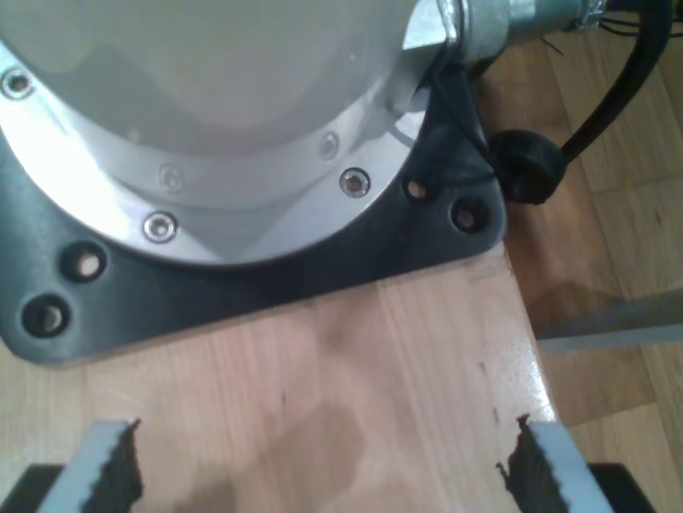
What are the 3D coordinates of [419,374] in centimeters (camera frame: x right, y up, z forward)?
(2.3, -3.3, 19.3)

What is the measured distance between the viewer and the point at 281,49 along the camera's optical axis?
77 mm

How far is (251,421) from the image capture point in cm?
18.4

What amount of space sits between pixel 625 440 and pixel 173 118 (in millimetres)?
1002

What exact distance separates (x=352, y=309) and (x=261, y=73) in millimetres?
119

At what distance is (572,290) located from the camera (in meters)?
0.980

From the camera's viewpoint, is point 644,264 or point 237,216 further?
point 644,264

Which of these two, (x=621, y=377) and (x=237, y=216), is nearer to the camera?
(x=237, y=216)

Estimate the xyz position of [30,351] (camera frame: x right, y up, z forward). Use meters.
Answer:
(-0.083, -0.024, 0.174)

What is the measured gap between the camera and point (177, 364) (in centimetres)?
18.4

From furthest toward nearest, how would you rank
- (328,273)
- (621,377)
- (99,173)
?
(621,377) → (328,273) → (99,173)

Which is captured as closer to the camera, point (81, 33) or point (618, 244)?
point (81, 33)

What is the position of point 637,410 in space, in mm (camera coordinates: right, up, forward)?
(430, -218, 958)

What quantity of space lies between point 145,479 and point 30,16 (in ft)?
0.456

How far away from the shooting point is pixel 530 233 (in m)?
0.985

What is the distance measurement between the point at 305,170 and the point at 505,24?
0.242ft

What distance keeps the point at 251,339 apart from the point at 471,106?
0.098 meters

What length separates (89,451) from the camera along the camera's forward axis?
0.375ft

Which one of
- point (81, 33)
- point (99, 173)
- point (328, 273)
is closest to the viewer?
point (81, 33)

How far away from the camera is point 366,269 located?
0.193 meters

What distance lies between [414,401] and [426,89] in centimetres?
9.0

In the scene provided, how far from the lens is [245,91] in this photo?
0.085 m

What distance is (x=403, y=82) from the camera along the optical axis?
115mm
